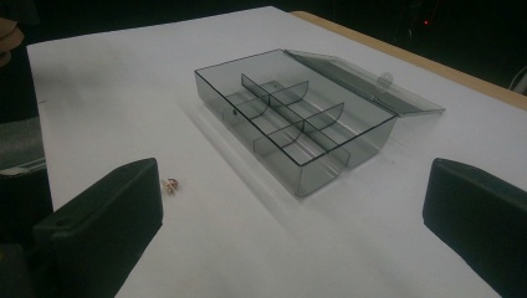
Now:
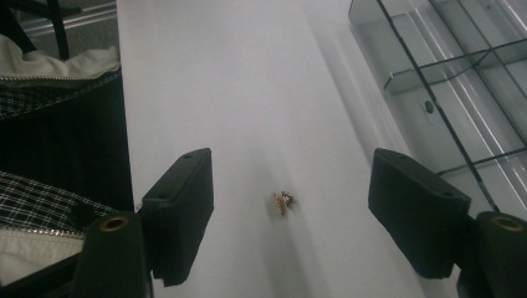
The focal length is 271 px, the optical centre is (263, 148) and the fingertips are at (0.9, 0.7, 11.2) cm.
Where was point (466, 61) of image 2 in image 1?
[262, 102]
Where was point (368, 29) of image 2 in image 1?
[213, 102]
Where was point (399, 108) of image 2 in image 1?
[238, 132]
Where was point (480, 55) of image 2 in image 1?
[266, 97]
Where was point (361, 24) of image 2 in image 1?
[209, 101]
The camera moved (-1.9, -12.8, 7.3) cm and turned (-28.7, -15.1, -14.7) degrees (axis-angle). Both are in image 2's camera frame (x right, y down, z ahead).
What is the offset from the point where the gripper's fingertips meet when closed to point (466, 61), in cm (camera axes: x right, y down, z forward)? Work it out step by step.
In image 1: (262, 102)
Lens distortion: small
Corrected for the turn = (262, 102) rotated by (28.7, 15.1, 14.7) degrees = (383, -59)
Shift in y = -59 - 61 = -120 px
Pixels from centre = -59 - 148 = -207 px
Depth = (focal length × move down - pixels from centre × move ahead) / shift = (271 × (-12.8) - (-207) × 7.3) / (-120) = (-3468.8 - (-1511.1)) / (-120) = -1957.7 / (-120) = 16.3 cm
Right of the camera ≈ 12.4 cm
Down from the camera ≈ -5.3 cm
Offset = (right, down, depth) - fingertips = (12.4, -5.3, 16.3) - (0.9, 0.7, 11.2) = (11.5, -6.0, 5.1) cm
Is that point where the fingertips would close? no
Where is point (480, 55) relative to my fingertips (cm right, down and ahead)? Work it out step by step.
In image 1: (266, 97)
Lens distortion: small
Corrected for the turn = (266, 97) rotated by (28.7, 15.1, 14.7) degrees = (391, -67)
Shift in y = -67 - 55 = -122 px
Pixels from centre = -67 - 148 = -215 px
Depth = (focal length × move down - pixels from centre × move ahead) / shift = (271 × (-12.8) - (-215) × 7.3) / (-122) = (-3468.8 - (-1569.5)) / (-122) = -1899.3 / (-122) = 15.6 cm
Right of the camera ≈ 12.6 cm
Down from the camera ≈ -5.5 cm
Offset = (right, down, depth) - fingertips = (12.6, -5.5, 15.6) - (0.9, 0.7, 11.2) = (11.7, -6.2, 4.4) cm
Is that point where the fingertips would close? no
